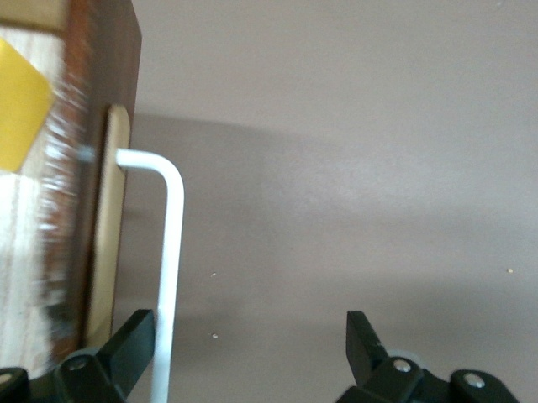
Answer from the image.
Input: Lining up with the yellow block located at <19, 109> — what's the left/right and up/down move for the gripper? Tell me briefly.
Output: Shift 11 cm left and 11 cm up.
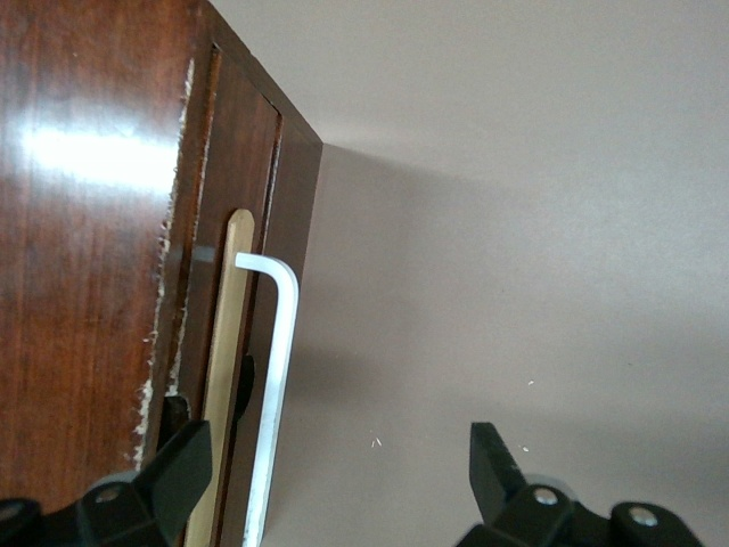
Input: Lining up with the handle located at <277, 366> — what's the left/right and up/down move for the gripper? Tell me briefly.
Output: Shift 3 cm left and 2 cm up.
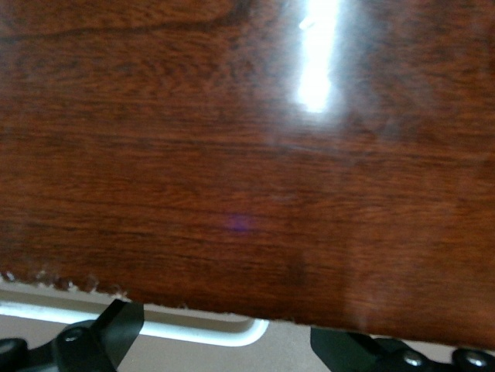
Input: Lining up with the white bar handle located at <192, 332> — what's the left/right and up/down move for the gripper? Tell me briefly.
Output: Shift 2 cm left and 1 cm down.
